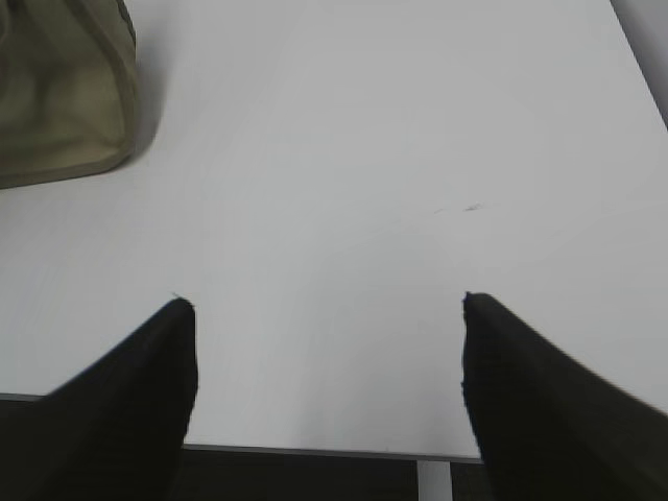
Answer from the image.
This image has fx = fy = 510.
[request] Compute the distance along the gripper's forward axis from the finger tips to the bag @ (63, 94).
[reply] 0.340 m along the approach axis.
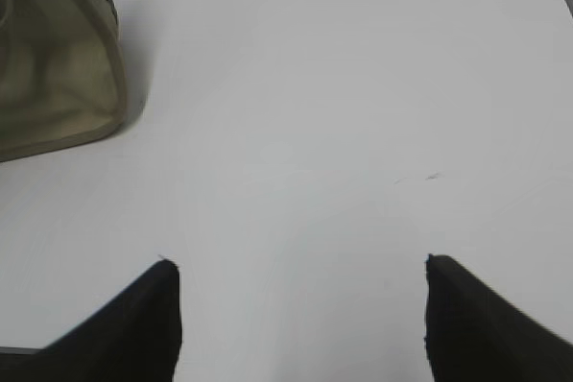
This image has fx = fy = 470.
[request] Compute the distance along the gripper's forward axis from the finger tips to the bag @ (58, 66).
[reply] 0.341 m along the approach axis.
